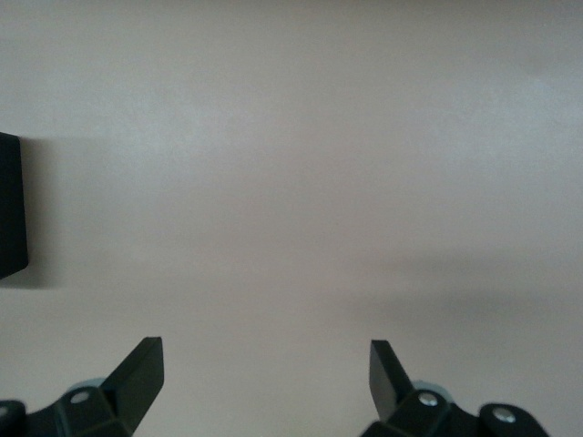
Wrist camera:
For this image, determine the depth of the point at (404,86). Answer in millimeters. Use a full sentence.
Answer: The point at (404,86) has a depth from the camera of 545 millimeters.
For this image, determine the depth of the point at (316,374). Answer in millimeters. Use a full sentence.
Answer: The point at (316,374) has a depth from the camera of 608 millimeters.
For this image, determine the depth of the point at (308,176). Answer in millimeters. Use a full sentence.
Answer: The point at (308,176) has a depth from the camera of 566 millimeters.
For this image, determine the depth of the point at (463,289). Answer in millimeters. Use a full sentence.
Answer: The point at (463,289) has a depth from the camera of 583 millimeters.
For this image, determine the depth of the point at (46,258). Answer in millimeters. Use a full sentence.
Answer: The point at (46,258) has a depth from the camera of 594 millimeters.
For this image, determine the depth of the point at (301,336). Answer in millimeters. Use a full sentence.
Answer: The point at (301,336) has a depth from the camera of 600 millimeters.
